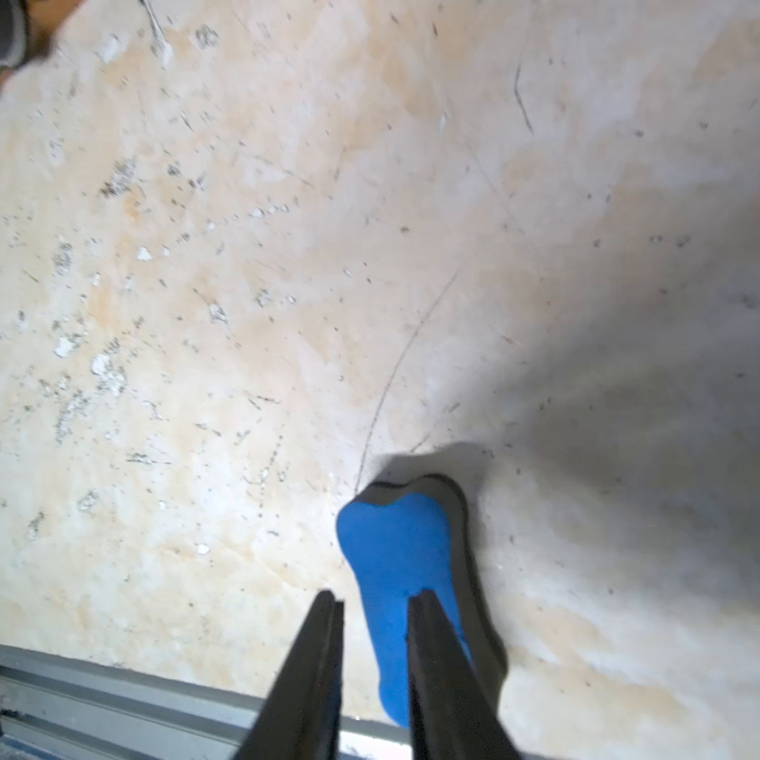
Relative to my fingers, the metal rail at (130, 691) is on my left.
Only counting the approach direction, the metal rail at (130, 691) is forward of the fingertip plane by 7 centimeters.
